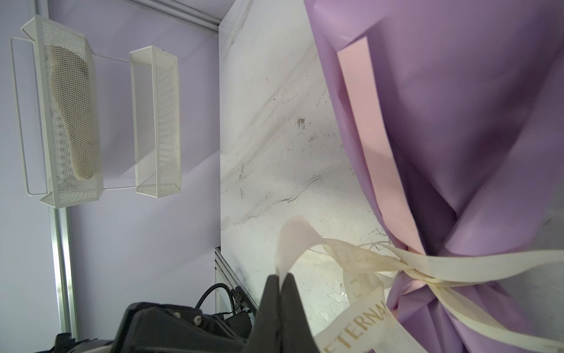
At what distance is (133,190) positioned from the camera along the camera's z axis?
1.896 feet

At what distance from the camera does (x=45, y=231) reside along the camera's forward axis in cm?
48.4

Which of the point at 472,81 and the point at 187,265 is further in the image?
the point at 187,265

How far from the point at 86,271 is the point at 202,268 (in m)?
0.319

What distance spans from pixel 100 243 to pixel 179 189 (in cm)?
27.0

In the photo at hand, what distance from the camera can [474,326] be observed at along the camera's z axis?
0.365 ft

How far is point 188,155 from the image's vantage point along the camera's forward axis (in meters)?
0.653

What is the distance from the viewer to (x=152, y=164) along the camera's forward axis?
57.4cm

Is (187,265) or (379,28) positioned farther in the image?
(187,265)

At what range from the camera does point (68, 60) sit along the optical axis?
379mm

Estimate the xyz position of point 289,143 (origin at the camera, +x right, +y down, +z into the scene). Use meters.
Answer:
(0.020, -0.045, 0.350)

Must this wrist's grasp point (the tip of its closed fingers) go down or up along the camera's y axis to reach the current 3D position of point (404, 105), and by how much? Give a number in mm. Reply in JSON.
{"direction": "up", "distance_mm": 81}

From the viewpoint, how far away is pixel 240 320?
0.463m

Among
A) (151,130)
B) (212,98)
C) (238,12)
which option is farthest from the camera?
(212,98)

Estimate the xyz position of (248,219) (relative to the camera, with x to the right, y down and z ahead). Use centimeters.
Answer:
(-7.3, 11.4, 49.7)

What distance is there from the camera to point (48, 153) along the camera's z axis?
36.5 cm

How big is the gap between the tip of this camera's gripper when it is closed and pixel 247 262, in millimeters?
457

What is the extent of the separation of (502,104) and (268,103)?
1.146 feet

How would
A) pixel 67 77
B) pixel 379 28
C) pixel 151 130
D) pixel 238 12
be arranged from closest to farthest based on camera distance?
pixel 379 28 → pixel 67 77 → pixel 238 12 → pixel 151 130

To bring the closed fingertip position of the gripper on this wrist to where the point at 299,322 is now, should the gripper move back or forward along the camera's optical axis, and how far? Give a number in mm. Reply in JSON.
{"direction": "back", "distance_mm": 29}

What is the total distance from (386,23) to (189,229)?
2.421 ft

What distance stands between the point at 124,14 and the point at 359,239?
743mm

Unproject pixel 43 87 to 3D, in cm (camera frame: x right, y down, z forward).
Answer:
(-41.9, -13.8, 35.2)

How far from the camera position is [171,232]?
2.144 feet

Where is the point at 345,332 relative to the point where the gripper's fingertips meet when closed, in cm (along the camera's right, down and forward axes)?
(3.9, 3.5, 1.7)

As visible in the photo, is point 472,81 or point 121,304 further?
point 121,304

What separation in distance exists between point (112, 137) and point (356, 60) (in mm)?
653
